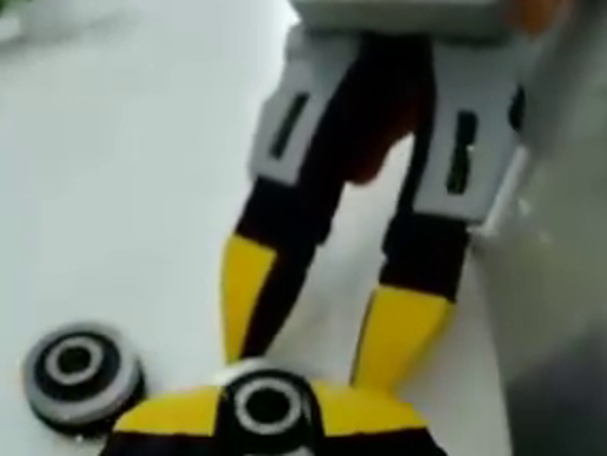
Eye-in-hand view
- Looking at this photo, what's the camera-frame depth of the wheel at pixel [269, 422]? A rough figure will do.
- 12 cm
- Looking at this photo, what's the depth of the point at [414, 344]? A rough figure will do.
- 12 cm
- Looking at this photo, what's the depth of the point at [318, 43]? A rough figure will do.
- 16 cm
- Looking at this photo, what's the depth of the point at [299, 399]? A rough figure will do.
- 13 cm
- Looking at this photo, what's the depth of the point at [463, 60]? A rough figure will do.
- 13 cm
